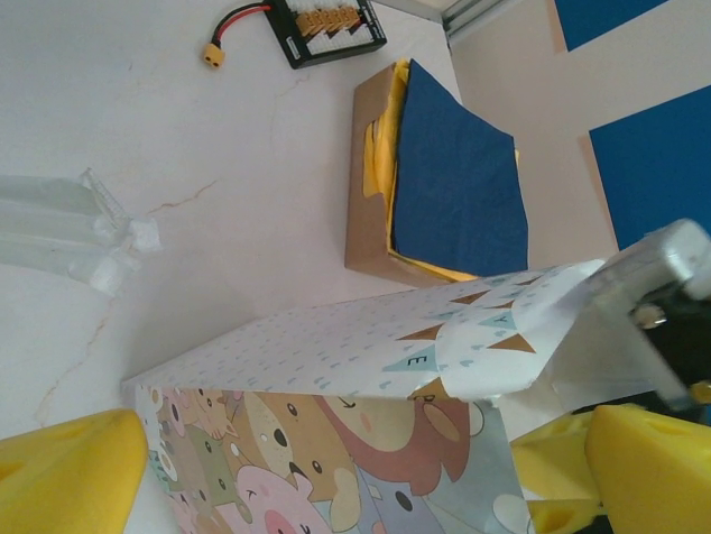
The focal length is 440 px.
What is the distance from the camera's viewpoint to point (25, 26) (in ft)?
0.922

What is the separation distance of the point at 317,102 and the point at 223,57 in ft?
0.340

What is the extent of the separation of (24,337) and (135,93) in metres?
0.182

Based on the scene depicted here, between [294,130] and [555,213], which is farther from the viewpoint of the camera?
[555,213]

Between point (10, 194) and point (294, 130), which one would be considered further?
point (294, 130)

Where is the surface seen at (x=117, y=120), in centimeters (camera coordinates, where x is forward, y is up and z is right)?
(30.9, 10.3, -16.8)

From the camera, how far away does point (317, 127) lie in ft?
1.423

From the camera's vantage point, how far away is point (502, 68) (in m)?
0.655

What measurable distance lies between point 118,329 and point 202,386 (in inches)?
5.20

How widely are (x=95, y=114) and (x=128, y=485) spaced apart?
0.289 meters

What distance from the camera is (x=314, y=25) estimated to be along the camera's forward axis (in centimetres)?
41.9

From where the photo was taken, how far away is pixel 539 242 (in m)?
0.661

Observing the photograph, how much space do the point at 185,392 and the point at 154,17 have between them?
0.974ft

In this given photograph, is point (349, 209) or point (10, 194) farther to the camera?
point (349, 209)

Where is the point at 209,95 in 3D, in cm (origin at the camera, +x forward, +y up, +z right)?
(36.0, 14.0, -12.0)

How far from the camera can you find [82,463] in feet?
0.248

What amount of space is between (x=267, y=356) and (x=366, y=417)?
9.2 centimetres

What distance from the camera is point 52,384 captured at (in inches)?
10.16

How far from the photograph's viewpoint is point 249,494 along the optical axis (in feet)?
0.597

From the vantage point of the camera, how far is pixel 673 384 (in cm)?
10.4

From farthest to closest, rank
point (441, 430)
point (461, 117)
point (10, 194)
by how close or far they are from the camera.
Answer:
point (461, 117) > point (10, 194) > point (441, 430)

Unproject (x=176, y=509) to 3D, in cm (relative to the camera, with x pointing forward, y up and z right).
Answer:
(25.6, -14.2, -10.5)

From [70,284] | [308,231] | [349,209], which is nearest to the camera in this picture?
[70,284]
